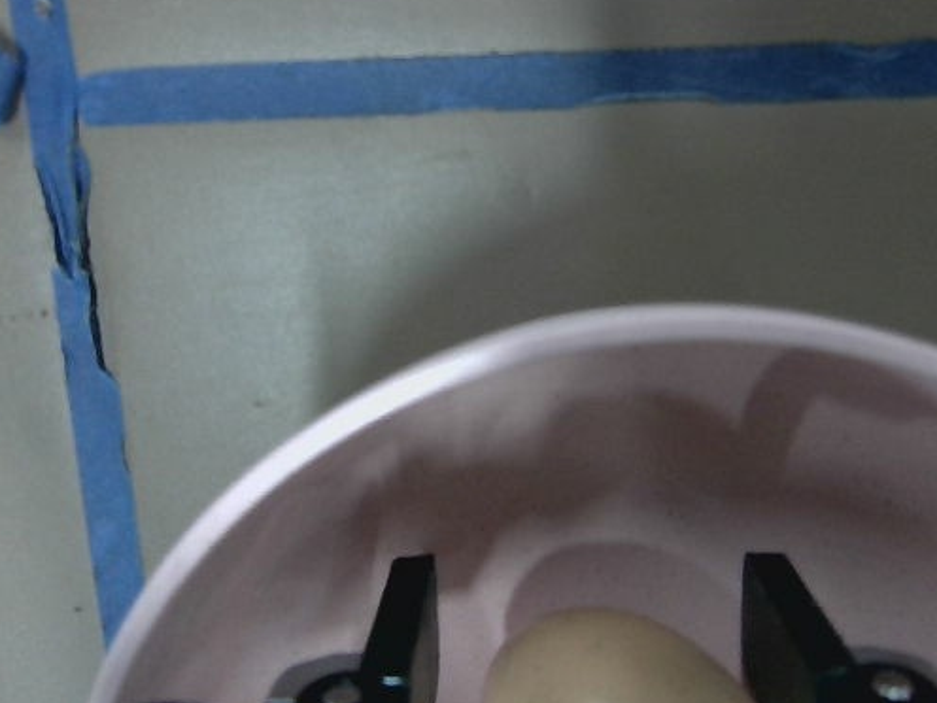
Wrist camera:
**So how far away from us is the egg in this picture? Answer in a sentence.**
The camera sees the egg at a depth of 0.145m.

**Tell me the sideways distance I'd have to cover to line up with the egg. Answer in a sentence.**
For the fingers to line up with the egg, the hand should shift 0.004m right.

